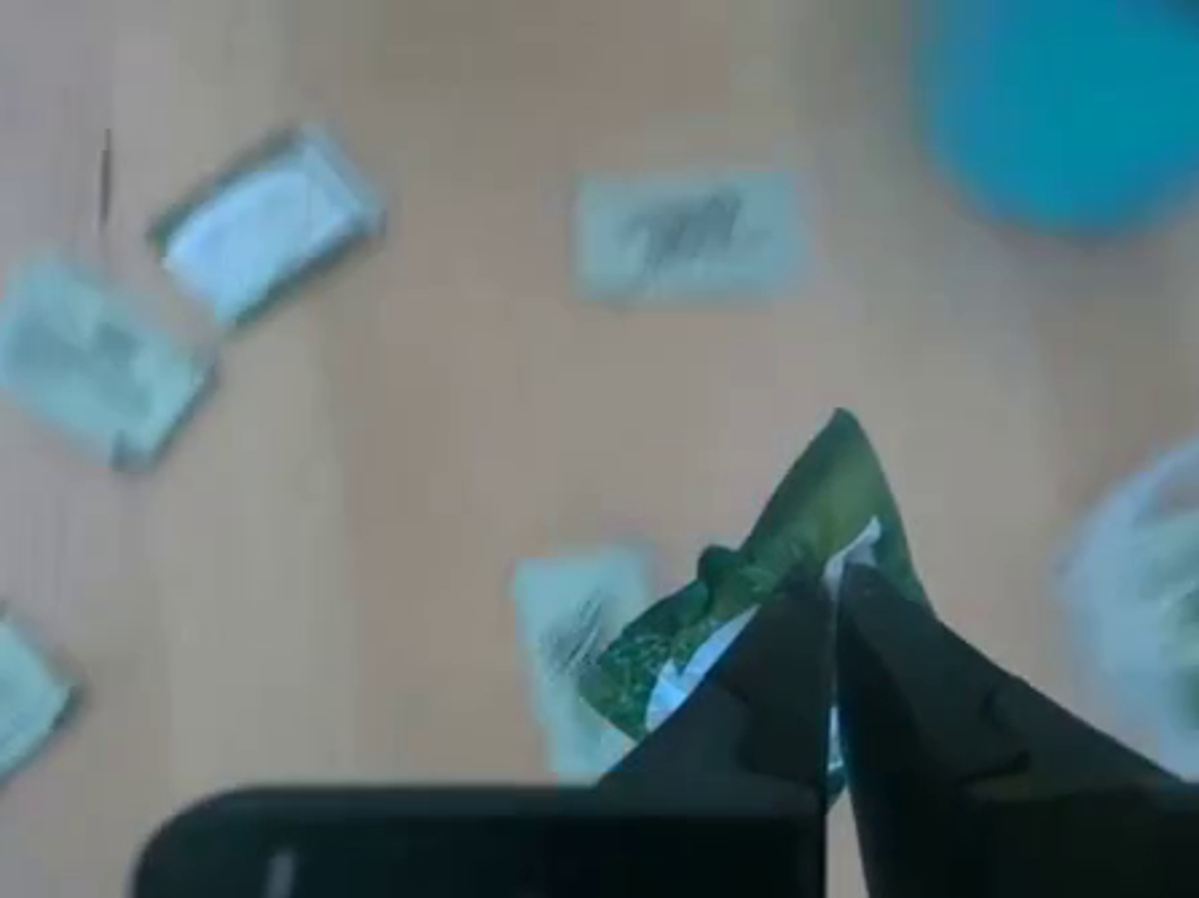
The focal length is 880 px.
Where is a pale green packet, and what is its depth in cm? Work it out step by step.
Position in the image: (71, 349)
Opposite edges: (5, 300), (177, 425)
Apparent span = √((177 − 5)² + (425 − 300)²) = 213 px
Actual span ≈ 5.5 cm
Depth = focal length × actual span ÷ apparent span = 880 × 5.5 ÷ 213 = 22.7 cm
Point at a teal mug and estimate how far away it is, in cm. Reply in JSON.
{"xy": [1101, 103], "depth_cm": 19.1}
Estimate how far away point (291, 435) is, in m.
0.218
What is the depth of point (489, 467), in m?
0.220
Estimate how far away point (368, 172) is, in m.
0.233
